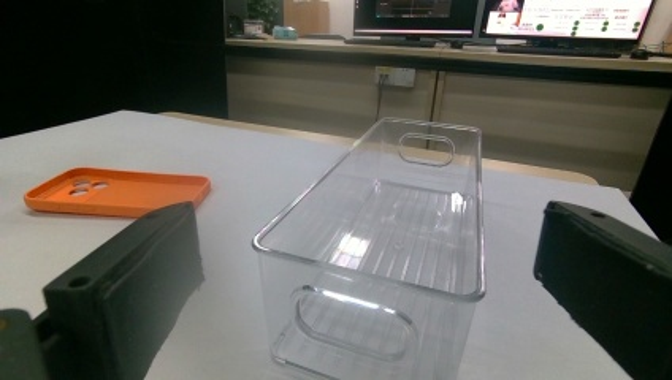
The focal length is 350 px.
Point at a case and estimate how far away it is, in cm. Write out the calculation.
Position in the image: (119, 190)
Opposite edges: (34, 188), (203, 198)
Size in the image = √((203 - 34)² + (198 - 188)²) = 169 px
True size ≈ 16.0 cm
Depth = focal length · true size / size in the image = 350 · 16.0 / 169 = 33.1 cm
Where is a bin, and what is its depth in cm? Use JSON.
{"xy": [389, 238], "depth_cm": 28.9}
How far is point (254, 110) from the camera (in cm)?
178.6
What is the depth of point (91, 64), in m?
1.078
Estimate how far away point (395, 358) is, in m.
0.152
